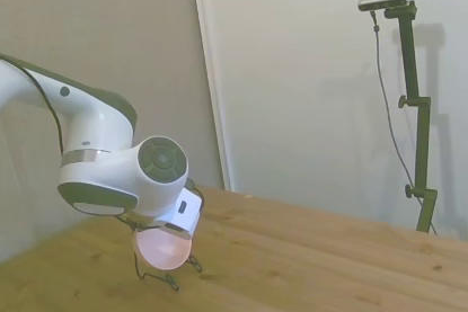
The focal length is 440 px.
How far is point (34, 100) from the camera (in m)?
0.595
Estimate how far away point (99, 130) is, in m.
0.627
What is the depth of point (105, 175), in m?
0.595
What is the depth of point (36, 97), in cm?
58.6
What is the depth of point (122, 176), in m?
0.595
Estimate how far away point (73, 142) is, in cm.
62.3
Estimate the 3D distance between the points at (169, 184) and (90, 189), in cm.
10.5
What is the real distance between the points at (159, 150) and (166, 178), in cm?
4.1
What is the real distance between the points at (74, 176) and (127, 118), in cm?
11.8
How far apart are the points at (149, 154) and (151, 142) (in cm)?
2.1
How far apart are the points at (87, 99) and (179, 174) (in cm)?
17.1
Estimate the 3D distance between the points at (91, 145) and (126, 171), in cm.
6.7
